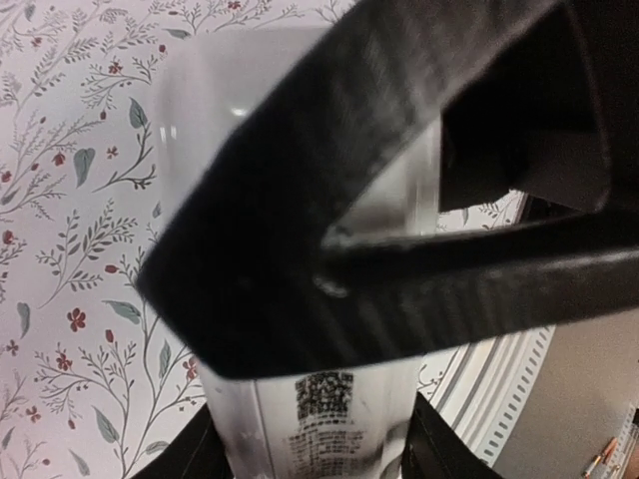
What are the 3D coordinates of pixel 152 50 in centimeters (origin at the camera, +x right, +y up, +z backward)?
(-15.2, 17.0, -25.8)

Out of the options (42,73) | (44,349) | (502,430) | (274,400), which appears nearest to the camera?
(274,400)

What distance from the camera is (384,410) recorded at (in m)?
0.067

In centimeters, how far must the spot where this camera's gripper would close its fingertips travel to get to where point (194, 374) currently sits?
16.4

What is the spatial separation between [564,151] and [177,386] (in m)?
0.256

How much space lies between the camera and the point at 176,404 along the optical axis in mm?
214

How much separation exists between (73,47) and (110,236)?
7.85 inches

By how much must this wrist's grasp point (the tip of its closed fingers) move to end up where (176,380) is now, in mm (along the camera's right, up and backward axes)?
(-102, -53, -125)

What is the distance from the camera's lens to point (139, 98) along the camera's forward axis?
0.813 feet

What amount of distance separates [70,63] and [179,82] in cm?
11.8

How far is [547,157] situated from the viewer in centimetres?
6.7

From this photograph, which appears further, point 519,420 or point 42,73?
point 519,420

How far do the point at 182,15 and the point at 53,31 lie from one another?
0.464ft

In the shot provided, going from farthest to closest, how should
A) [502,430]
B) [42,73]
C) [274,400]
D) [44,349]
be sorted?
[502,430] > [42,73] > [44,349] > [274,400]

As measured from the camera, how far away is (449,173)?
8.3 centimetres

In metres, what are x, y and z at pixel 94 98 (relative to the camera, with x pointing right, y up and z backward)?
(-0.193, 0.118, -0.236)

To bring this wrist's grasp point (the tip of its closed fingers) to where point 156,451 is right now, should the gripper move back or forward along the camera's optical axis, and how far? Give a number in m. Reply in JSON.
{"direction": "forward", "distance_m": 0.108}

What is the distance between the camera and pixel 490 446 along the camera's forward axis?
10.85 inches

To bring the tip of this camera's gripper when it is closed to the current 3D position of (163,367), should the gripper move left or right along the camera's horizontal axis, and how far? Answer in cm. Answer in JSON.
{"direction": "left", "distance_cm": 11.1}

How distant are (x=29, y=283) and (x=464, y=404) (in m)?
0.392

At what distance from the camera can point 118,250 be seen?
0.223m

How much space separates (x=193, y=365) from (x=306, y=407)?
0.631 feet

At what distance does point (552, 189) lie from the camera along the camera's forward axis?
2.73 inches

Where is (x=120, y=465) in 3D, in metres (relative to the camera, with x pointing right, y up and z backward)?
(-0.150, -0.177, -0.189)

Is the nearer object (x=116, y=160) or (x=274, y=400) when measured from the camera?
(x=274, y=400)

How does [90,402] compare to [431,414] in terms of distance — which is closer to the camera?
[431,414]

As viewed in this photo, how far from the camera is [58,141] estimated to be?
0.221m
